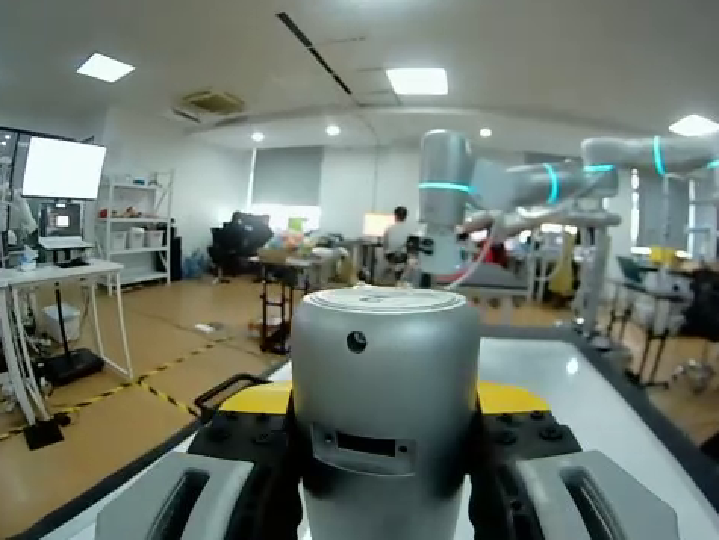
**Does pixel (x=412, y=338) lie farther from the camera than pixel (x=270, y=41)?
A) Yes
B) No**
B)

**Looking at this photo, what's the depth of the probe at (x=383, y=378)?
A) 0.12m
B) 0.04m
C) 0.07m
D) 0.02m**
C)

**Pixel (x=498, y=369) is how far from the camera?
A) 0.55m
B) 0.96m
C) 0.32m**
A)

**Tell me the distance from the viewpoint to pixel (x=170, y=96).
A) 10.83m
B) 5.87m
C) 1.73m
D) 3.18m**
D)

